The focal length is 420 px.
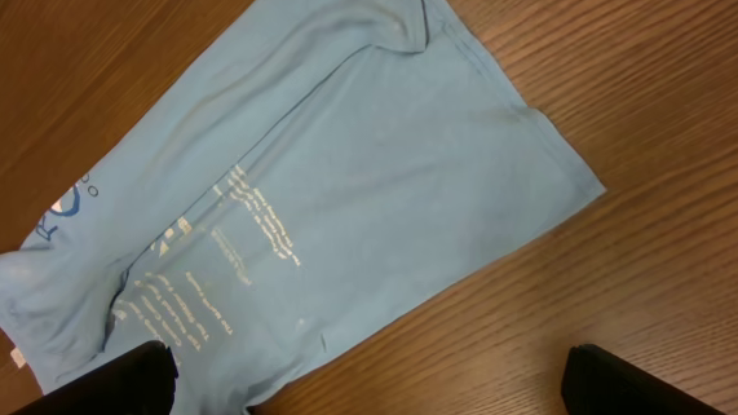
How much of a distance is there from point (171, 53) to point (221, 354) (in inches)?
13.01

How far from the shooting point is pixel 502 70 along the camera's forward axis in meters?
0.338

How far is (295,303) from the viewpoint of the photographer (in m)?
0.430

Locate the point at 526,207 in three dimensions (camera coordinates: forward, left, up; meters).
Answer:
(0.347, -0.130, 0.000)

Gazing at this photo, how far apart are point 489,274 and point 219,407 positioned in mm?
347

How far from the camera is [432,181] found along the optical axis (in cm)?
36.8

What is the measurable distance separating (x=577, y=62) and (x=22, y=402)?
2.695 ft

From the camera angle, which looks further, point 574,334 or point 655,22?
point 574,334

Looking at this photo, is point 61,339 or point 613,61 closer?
point 613,61

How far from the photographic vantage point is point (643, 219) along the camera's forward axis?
321 millimetres

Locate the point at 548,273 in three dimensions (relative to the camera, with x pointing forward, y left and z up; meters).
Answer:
(0.348, -0.150, -0.055)

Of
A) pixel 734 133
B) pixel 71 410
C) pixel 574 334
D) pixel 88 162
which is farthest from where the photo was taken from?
pixel 88 162

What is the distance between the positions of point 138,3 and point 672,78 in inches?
19.72

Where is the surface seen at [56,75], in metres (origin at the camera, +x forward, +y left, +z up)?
(0.495, 0.372, 0.157)

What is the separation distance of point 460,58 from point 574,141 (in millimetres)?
113

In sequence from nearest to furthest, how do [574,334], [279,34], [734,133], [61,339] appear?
[734,133] → [574,334] → [279,34] → [61,339]

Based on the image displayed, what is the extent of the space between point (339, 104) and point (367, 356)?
0.245m

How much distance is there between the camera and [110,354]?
1.729 feet

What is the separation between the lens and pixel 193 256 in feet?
1.513

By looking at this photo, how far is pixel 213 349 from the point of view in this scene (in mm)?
469

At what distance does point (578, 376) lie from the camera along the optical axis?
9.0 cm

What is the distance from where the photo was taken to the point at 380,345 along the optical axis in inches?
16.01
